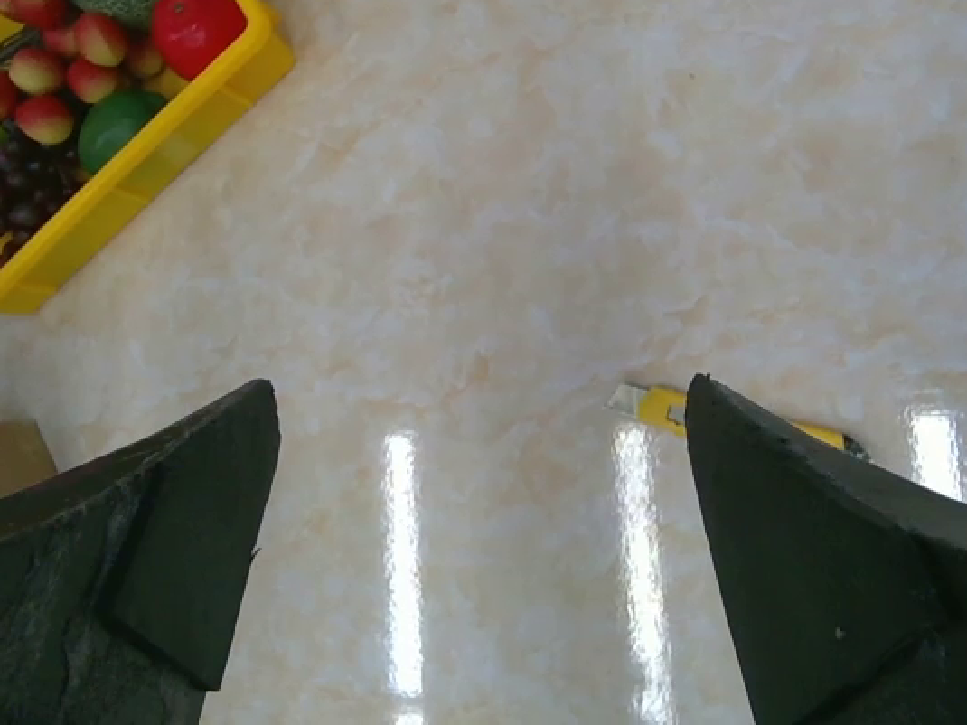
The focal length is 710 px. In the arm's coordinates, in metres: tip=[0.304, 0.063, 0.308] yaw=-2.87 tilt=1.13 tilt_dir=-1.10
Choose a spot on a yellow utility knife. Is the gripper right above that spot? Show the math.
Yellow utility knife: pixel (657, 407)
Going straight down, the gripper lands at: (676, 432)
Error right in the picture ~ -0.010 m
Error up in the picture ~ 0.014 m
Picture right, in the arm's axes = (cos(yaw), sin(yaw)) = (cos(-2.87), sin(-2.87)) = (-0.963, -0.268)
Picture up, in the arm's axes = (-sin(yaw), cos(yaw)) = (0.268, -0.963)
Move = error right * picture right + error up * picture up = -0.010 * (-0.963, -0.268) + 0.014 * (0.268, -0.963) = (0.013, -0.011) m
Goal = tip + move = (0.304, 0.063) + (0.013, -0.011) = (0.317, 0.052) m
Length of the move = sqrt(0.013**2 + (-0.011)**2) = 0.017 m
Lined up (within 0.02 m)? 0.017 < 0.02, so yes
